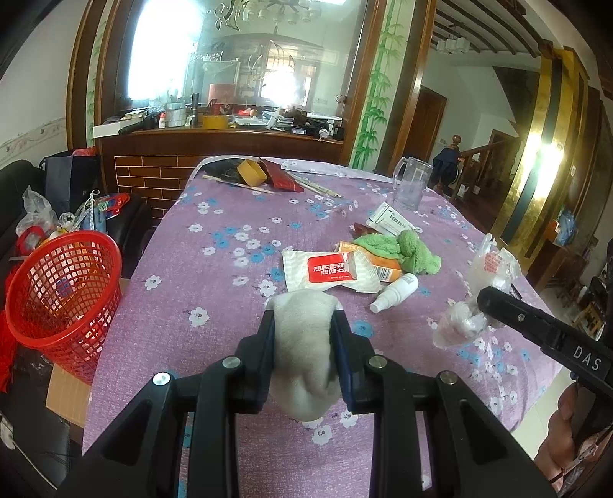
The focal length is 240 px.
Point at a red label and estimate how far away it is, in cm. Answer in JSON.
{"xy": [330, 270], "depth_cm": 29.9}
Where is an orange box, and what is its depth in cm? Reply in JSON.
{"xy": [387, 268], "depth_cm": 33.2}
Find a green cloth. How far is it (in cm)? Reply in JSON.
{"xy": [402, 251], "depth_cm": 36.0}
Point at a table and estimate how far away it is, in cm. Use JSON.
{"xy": [215, 276], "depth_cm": 28.8}
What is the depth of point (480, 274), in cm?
13.5
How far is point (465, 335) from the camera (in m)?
0.125
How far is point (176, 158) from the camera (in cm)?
81.8
